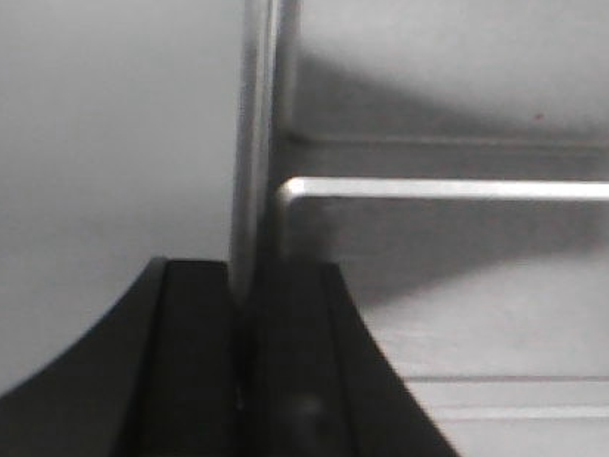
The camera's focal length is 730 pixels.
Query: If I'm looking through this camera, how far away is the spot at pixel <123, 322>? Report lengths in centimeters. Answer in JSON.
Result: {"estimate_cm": 9.3}
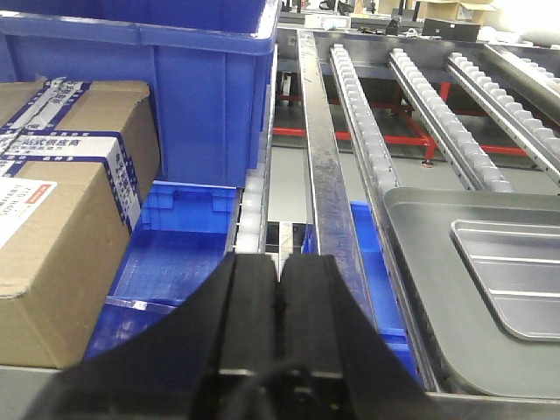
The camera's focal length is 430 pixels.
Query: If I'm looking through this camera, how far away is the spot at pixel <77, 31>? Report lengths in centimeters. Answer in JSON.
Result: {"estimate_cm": 37.5}
